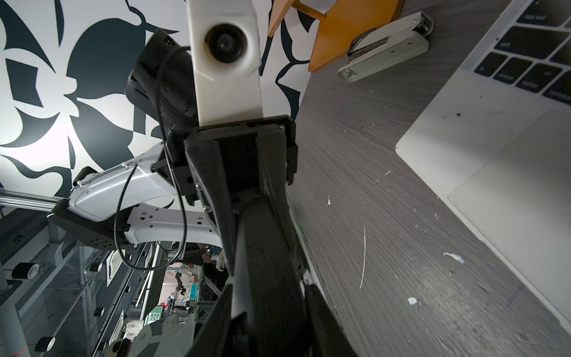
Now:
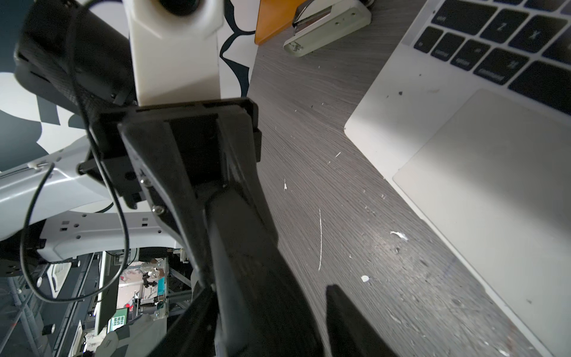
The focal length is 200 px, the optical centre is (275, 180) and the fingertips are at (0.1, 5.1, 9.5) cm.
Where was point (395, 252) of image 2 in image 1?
[449, 275]
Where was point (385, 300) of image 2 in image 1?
[435, 326]
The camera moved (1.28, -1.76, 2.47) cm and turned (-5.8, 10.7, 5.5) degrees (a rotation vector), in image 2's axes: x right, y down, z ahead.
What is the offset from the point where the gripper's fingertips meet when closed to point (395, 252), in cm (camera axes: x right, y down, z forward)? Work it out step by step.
In image 1: (449, 275)
Lens distortion: small, but non-square pixels can throw off triangulation
Estimated depth ≈ 18.9 cm
Right of the camera ≈ 11.4 cm
Down from the camera ≈ 6.4 cm
From the fingertips = (right, down, depth) − fingertips = (11.4, 6.4, 18.9) − (0.1, 5.1, 9.5) = (11.3, 1.3, 9.4) cm
If I closed now, would that point be between the fingertips? no
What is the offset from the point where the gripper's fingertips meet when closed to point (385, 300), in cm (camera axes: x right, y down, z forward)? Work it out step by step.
In image 1: (435, 326)
Lens distortion: small
With the camera's turn undone = (435, 326) rotated by (5.8, -10.7, -5.5) degrees = (384, 271)
Shift in y = 271 − 300 = -29 px
Pixels from centre = 271 − 180 = 91 px
Depth = (focal length × move down − pixels from centre × move ahead) / shift = (200 × (-1.76) − 91 × 2.47) / (-29) = (-352 − 224.77) / (-29) = -576.77 / (-29) = 19.9 cm
Right of the camera ≈ 11.0 cm
Down from the camera ≈ 11.2 cm
From the fingertips = (right, down, depth) − fingertips = (11.0, 11.2, 19.9) − (0.1, 5.1, 9.5) = (10.9, 6.1, 10.4) cm
If I closed now, would that point be between the fingertips? no
